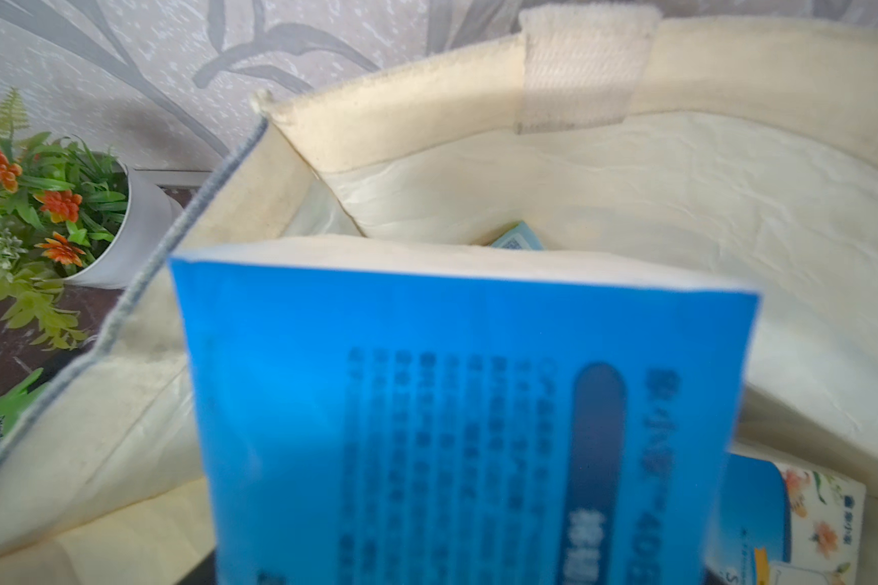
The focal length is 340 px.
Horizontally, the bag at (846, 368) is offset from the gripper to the right.
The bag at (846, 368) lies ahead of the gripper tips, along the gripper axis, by 2.2 inches.
